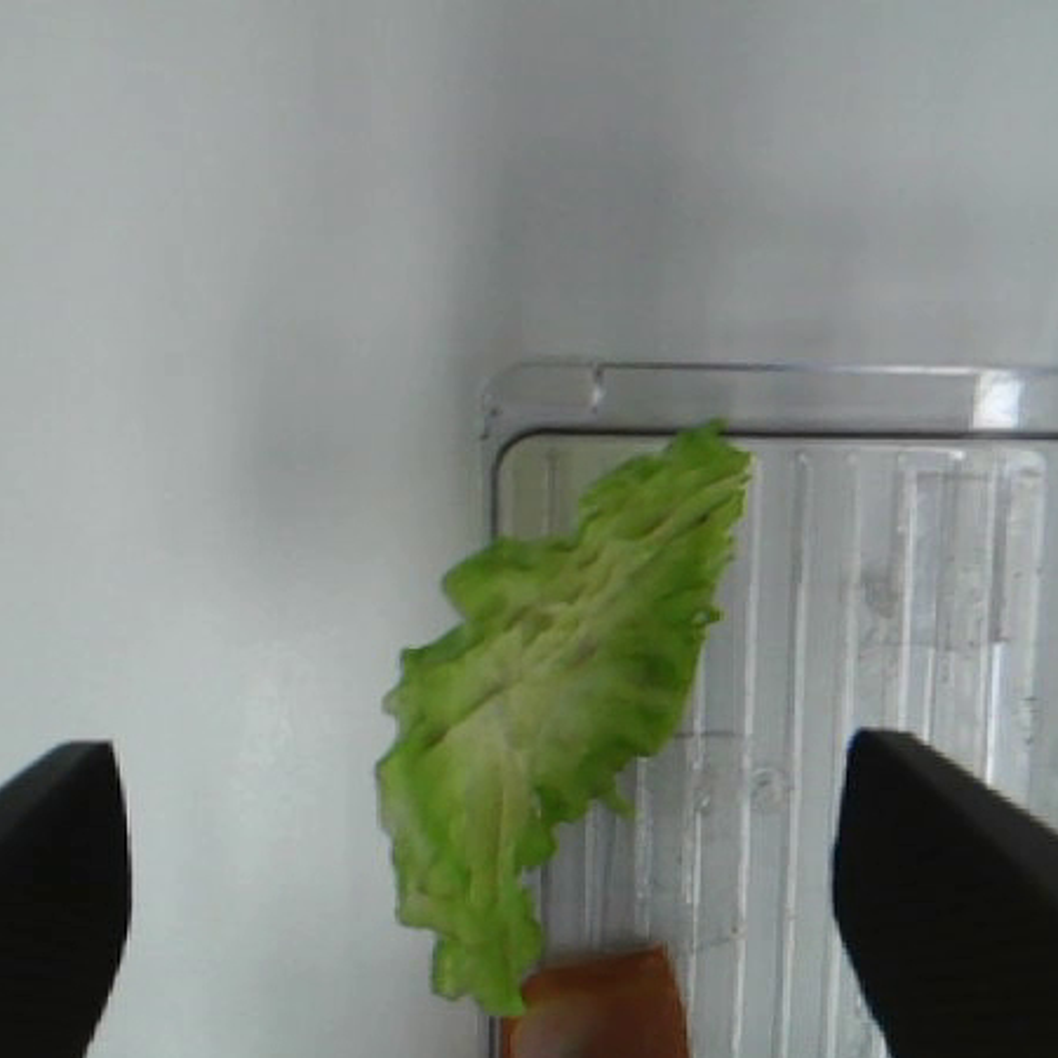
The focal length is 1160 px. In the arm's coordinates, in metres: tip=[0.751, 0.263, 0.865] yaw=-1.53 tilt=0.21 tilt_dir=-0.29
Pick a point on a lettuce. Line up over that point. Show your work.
Lettuce: pixel (560, 680)
Going straight down, the gripper lands at: (451, 683)
Gap right in the picture ~ 0.026 m
Gap up in the picture ~ -0.019 m
Picture right, in the arm's axes = (cos(yaw), sin(yaw)) = (cos(-1.53), sin(-1.53)) = (0.041, -0.999)
Picture up, in the arm's axes = (-sin(yaw), cos(yaw)) = (0.999, 0.041)
Move = gap right * picture right + gap up * picture up = 0.026 * (0.041, -0.999) + (-0.019) * (0.999, 0.041) = (-0.018, -0.027) m
New position = tip + move = (0.751, 0.263) + (-0.018, -0.027) = (0.733, 0.236) m
Length of the move = sqrt((-0.018)**2 + (-0.027)**2) = 0.032 m
Already lined up (within 0.02 m)? 0.032 >= 0.02, so no
